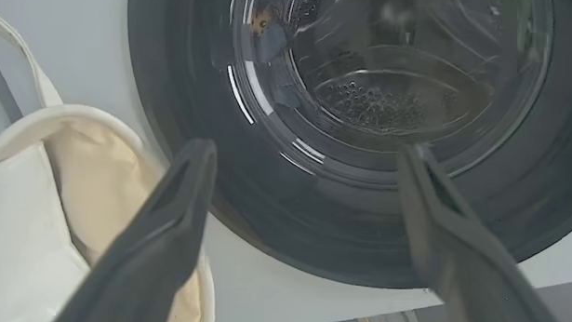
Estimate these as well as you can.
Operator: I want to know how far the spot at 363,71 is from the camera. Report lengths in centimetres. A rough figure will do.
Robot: Depth: 48 cm.
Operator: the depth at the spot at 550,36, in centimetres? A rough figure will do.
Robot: Roughly 38 cm.
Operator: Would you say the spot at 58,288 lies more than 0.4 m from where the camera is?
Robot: Yep.
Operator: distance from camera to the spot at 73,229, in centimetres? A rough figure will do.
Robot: Depth: 56 cm.
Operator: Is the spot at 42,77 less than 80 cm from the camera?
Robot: Yep.
